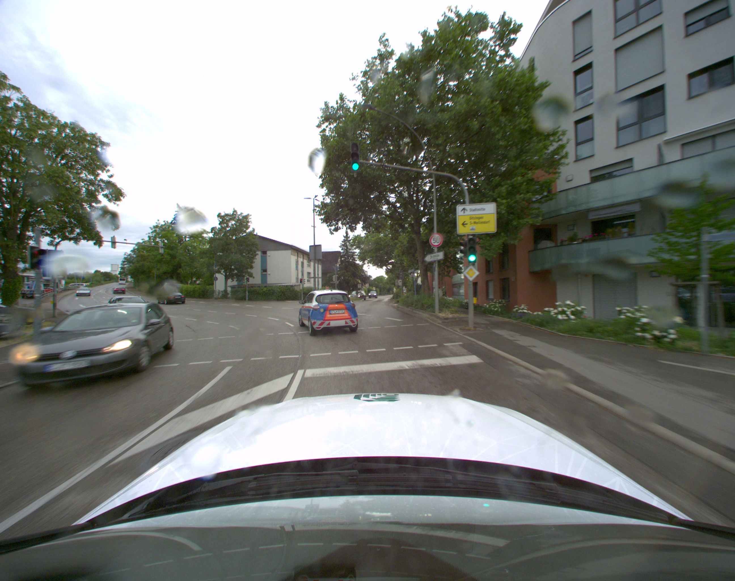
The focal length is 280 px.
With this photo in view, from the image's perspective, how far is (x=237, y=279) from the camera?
37.0 meters

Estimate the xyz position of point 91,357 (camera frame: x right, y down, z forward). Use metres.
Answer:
(-5.48, 1.33, 5.36)

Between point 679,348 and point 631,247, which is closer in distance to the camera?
point 679,348

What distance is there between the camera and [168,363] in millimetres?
6309

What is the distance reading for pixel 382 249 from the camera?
4284 cm

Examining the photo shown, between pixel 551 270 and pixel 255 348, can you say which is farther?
pixel 551 270

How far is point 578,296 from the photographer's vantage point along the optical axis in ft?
51.6

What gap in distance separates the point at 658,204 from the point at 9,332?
1076 inches

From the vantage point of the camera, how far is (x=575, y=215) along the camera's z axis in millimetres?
14861

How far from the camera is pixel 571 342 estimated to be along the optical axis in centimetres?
669

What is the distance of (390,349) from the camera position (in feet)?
22.6

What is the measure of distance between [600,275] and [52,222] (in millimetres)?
36822

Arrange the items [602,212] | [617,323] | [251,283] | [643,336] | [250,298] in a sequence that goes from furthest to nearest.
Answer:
[251,283]
[250,298]
[602,212]
[617,323]
[643,336]

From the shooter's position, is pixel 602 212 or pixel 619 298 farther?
pixel 619 298

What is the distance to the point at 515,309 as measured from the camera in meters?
15.1

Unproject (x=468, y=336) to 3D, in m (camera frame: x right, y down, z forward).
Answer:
(2.80, 1.38, 8.07)

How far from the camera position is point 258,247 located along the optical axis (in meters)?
40.9

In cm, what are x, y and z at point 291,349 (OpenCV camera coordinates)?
(-216, 160, 735)

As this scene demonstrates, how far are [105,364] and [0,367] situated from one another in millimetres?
3319

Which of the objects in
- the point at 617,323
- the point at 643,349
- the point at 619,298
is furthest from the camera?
the point at 619,298

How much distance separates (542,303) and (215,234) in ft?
126

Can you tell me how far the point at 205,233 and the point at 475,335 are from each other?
6962cm

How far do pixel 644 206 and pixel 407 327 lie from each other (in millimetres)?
13651
